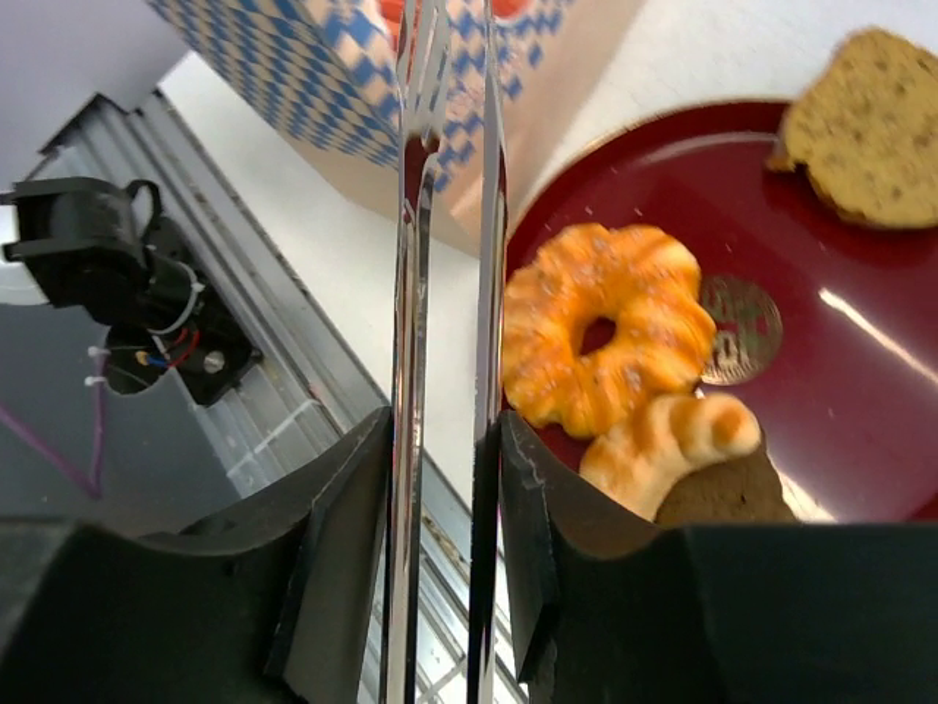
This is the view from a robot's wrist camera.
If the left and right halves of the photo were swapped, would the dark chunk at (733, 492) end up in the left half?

yes

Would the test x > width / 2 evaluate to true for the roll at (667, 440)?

yes

